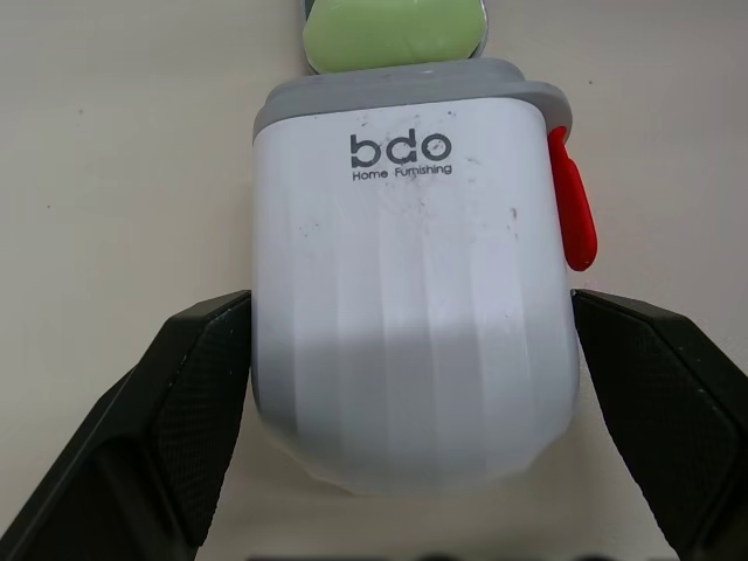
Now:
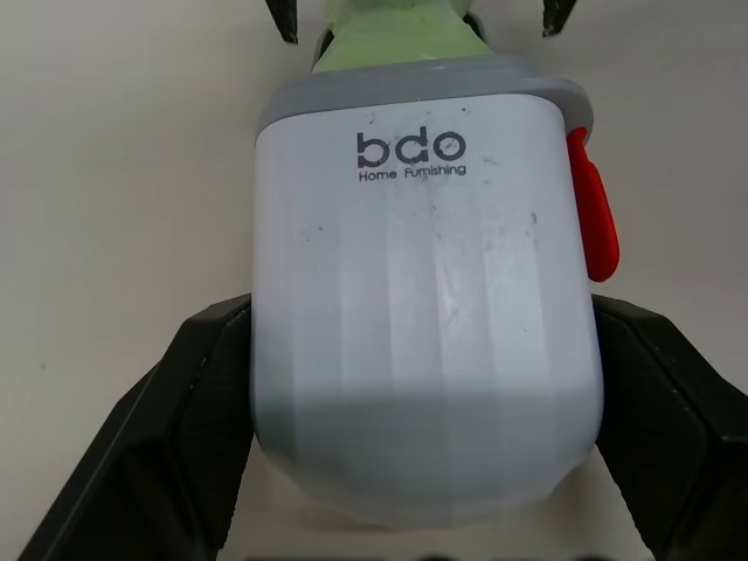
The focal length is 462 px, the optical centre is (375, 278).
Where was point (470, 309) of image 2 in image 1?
moved
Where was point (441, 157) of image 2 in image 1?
moved
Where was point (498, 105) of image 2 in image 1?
moved
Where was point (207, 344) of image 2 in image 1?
on the gripper
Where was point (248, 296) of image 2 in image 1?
on the gripper
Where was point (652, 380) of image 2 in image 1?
on the gripper
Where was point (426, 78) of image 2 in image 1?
moved
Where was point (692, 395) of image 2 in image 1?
on the gripper
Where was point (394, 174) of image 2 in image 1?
moved
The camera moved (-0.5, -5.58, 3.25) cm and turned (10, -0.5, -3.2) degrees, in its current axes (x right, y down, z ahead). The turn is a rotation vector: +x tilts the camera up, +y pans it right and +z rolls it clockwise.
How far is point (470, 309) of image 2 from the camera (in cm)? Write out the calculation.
Same point in image 1: it moved, so can't triangulate
Estimated depth ≈ 7.2 cm
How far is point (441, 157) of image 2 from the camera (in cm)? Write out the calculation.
Same point in image 1: it moved, so can't triangulate
Estimated depth ≈ 7.9 cm
